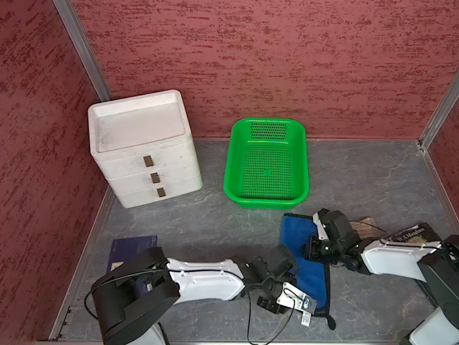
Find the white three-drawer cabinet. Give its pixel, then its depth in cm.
(143, 144), 88.0 cm
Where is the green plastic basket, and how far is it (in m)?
(267, 161), 1.152 m
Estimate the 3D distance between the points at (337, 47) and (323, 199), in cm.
48.8
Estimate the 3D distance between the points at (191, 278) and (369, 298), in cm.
57.0
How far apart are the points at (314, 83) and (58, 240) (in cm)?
90.8
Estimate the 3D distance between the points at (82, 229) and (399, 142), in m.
1.17
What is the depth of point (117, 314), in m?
0.45
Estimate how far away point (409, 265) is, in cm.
56.2
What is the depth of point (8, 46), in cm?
69.3
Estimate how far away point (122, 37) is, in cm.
94.6
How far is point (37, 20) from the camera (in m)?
0.78
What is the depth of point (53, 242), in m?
0.84
